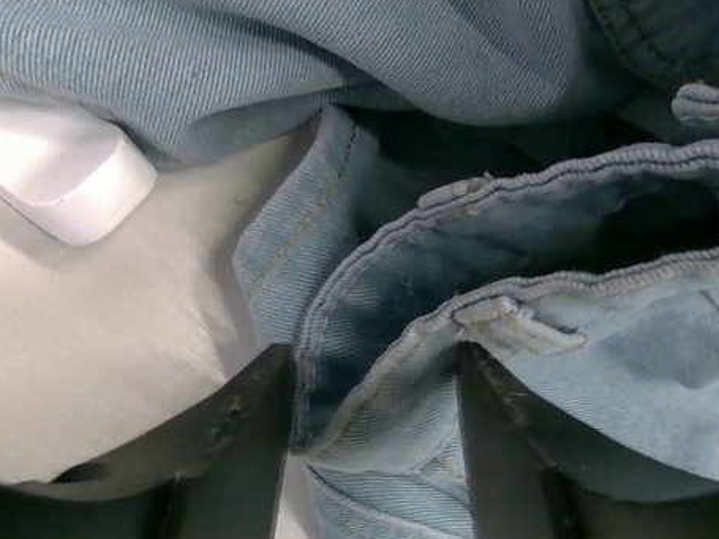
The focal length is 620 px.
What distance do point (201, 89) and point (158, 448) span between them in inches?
3.57

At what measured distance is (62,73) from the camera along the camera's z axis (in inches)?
5.39

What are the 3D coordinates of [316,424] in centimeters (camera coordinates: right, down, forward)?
(-1.1, 3.8, 15.1)

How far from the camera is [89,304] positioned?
166 millimetres

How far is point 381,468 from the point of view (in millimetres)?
163

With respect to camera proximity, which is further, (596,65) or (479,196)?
(596,65)

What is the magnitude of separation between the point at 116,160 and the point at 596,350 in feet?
0.49

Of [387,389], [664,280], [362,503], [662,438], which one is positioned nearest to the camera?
[664,280]

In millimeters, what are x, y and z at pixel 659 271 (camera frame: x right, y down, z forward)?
(55, 0, 111)

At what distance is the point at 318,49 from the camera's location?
0.15 m

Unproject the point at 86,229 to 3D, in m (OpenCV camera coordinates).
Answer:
(-0.068, -0.010, 0.155)

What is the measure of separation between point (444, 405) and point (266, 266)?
2.20 inches

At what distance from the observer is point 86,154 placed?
6.09 inches

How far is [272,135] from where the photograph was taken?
18.0cm

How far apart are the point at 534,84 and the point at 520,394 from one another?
0.274 feet

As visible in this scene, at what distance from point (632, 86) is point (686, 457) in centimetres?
13.5

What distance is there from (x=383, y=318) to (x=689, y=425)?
0.14 metres

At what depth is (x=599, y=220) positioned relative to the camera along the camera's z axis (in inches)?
5.42

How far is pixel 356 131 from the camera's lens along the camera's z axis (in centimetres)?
17.9

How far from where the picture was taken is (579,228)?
0.457 feet

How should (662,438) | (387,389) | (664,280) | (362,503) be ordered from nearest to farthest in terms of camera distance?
(664,280) → (387,389) → (362,503) → (662,438)
